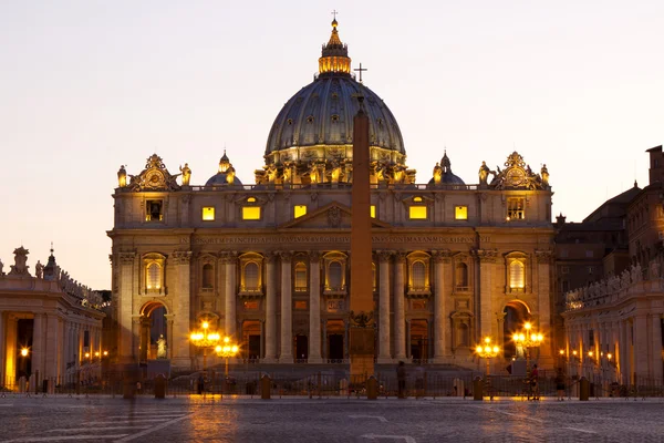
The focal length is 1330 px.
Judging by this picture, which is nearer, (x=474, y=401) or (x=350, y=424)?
(x=350, y=424)

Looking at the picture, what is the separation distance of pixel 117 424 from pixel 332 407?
14339mm

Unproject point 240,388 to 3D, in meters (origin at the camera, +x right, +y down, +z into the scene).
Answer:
(-5.08, 9.27, 74.25)

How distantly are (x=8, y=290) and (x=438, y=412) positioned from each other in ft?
119

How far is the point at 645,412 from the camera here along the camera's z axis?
126ft

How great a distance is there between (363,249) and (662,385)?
57.8 feet

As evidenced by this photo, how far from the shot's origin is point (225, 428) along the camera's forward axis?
30359 mm

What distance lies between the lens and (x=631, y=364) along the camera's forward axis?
7094 cm

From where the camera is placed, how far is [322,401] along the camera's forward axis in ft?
163

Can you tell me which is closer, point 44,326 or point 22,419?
point 22,419

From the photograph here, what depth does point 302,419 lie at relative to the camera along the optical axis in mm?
35000

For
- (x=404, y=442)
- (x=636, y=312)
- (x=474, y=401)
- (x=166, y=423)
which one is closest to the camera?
(x=404, y=442)

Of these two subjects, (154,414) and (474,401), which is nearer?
(154,414)

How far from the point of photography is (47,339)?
71.8 m

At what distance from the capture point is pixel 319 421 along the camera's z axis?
3397cm

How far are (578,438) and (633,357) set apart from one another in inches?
1752

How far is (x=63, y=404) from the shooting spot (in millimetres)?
43812

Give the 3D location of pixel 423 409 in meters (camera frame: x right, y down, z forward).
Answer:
(2.90, 5.96, 42.38)

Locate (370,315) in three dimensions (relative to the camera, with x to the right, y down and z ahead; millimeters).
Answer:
(1451, 3553, 50688)

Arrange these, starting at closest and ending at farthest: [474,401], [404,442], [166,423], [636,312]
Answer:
[404,442] → [166,423] → [474,401] → [636,312]

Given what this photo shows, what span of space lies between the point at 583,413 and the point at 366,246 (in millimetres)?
15364

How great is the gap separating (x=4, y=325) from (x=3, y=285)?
3.04 meters

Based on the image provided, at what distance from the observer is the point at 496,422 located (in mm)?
33219
